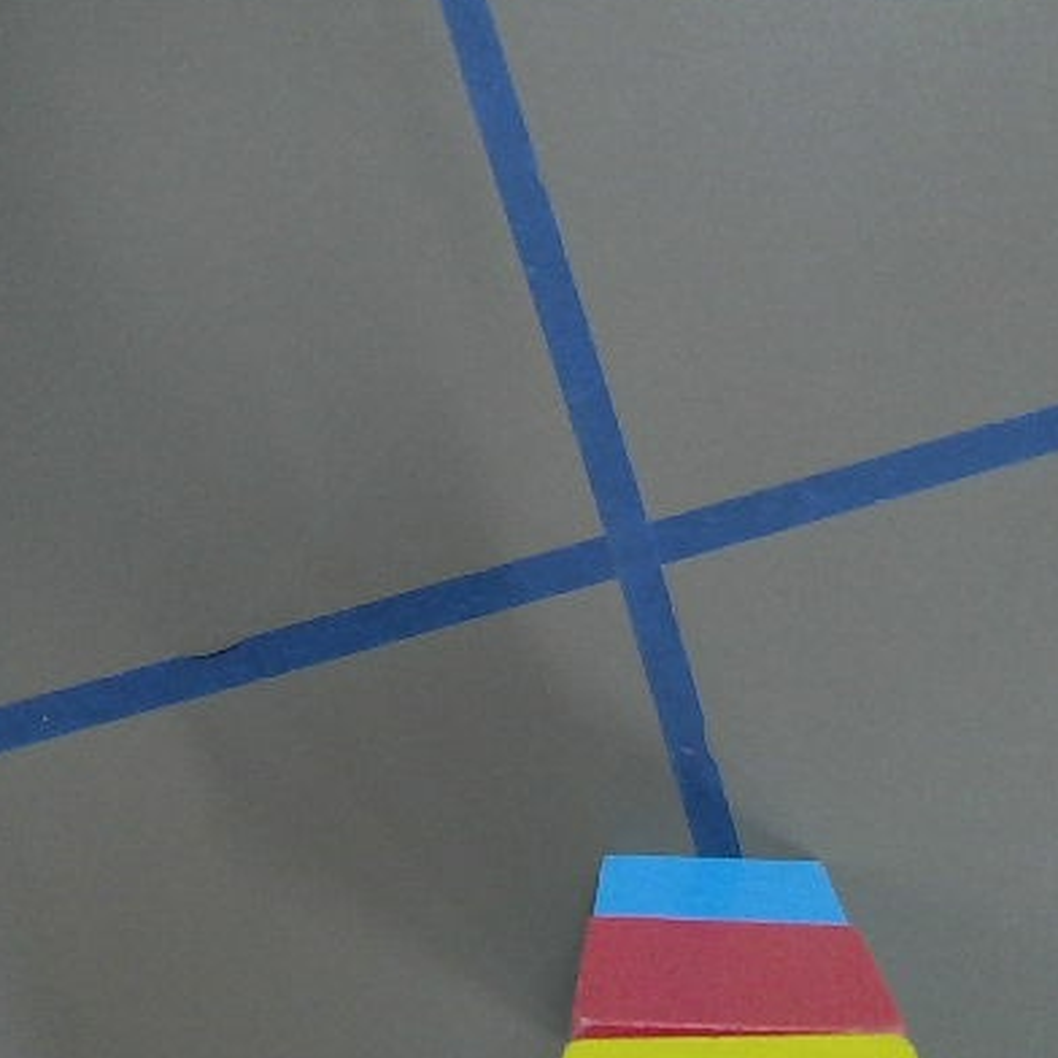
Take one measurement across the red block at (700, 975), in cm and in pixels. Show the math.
Real size ≈ 5.0 cm
Edges: (578, 978), (877, 973)
Size in pixels = √((877 - 578)² + (978 - 973)²) = 299 px
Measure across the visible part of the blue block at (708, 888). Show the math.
Real size ≈ 4.7 cm
Edges: (601, 884), (835, 894)
Size in pixels = √((835 - 601)² + (894 - 884)²) = 234 px
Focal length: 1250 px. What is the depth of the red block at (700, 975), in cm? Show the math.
Distance from the camera = focal length · real size / size in pixels = 1250 · 5.0 / 299 = 20.9 cm
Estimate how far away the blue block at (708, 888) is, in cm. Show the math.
Distance from the camera = focal length · real size / size in pixels = 1250 · 4.7 / 234 = 25.1 cm
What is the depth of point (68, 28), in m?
0.27
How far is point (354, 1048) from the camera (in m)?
0.29
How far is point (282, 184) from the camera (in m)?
0.27
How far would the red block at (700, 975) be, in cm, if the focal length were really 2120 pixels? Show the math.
Distance from the camera = focal length · real size / size in pixels = 2120 · 5.0 / 299 = 35.5 cm
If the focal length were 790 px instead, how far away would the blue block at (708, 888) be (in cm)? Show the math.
Distance from the camera = focal length · real size / size in pixels = 790 · 4.7 / 234 = 15.9 cm
